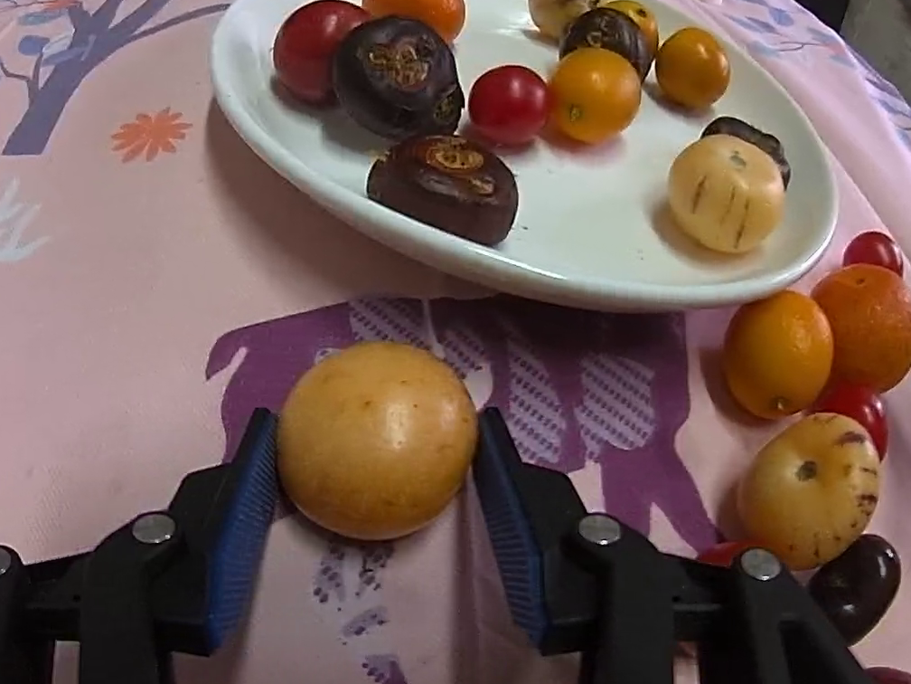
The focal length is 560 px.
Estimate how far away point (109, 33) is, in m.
0.26
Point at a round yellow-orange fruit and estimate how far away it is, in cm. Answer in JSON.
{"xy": [379, 439], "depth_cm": 10.2}
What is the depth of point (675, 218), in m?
0.16
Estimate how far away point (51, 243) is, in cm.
16.5
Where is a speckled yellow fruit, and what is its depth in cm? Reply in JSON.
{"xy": [808, 493], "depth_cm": 9.3}
